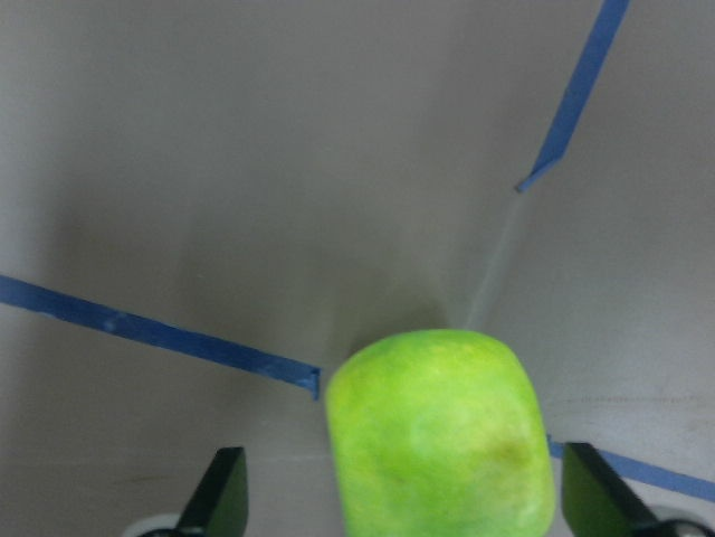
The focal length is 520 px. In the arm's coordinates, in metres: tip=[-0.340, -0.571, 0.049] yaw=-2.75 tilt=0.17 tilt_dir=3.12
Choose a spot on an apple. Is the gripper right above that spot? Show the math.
Apple: pixel (438, 436)
Where the gripper would land: (393, 439)
Gap right in the image ~ 0.014 m
Gap up in the image ~ 0.002 m
Image right, in the arm's axes = (cos(yaw), sin(yaw)) = (cos(-2.75), sin(-2.75)) = (-0.924, -0.382)
Image up, in the arm's axes = (-sin(yaw), cos(yaw)) = (0.382, -0.924)
Move = gap right * image right + gap up * image up = 0.014 * (-0.924, -0.382) + 0.002 * (0.382, -0.924) = (-0.012, -0.007) m
Goal = tip + move = (-0.340, -0.571) + (-0.012, -0.007) = (-0.352, -0.578) m
Length of the move = sqrt((-0.012)**2 + (-0.007)**2) = 0.014 m
Lined up (within 0.02 m)? 0.014 < 0.02, so yes
